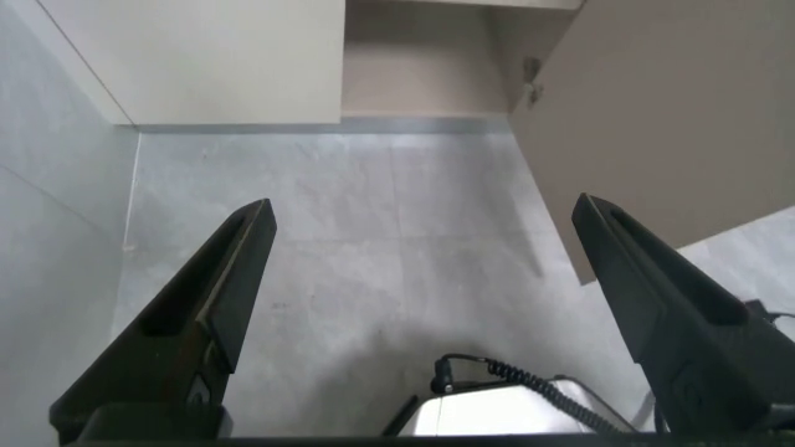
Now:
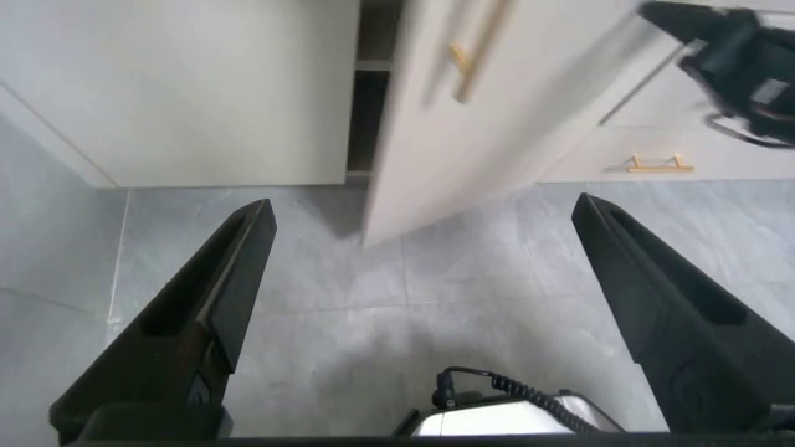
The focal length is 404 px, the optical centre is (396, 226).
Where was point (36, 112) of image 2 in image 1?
[66, 33]
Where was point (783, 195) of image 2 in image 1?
hidden
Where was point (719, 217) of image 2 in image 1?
hidden
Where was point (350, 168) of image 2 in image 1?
[345, 107]
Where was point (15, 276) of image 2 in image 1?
[47, 182]
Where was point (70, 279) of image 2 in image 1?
[91, 200]
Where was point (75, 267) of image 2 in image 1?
[95, 190]
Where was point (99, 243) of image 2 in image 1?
[115, 176]
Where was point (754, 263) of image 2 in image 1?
hidden
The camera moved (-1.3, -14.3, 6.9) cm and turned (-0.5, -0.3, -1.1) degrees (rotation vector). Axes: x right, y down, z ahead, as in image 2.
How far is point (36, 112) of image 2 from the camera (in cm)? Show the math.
In image 1: (66, 33)
Lens distortion: small
Corrected for the turn = (66, 33) rotated by (0.5, 0.3, 1.1) degrees = (72, 23)
Disparity in y = 23 - 112 = -89 px
Pixels from centre = 23 - 226 = -203 px
Depth = (focal length · move down - pixels from centre · move ahead) / disparity = (404 · (-14.3) - (-203) · 6.9) / (-89) = (-5777.2 - (-1400.7)) / (-89) = -4376.5 / (-89) = 49.2 cm
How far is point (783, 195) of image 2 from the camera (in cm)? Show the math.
In image 1: hidden, so can't triangulate
Estimated depth ≈ 110.1 cm
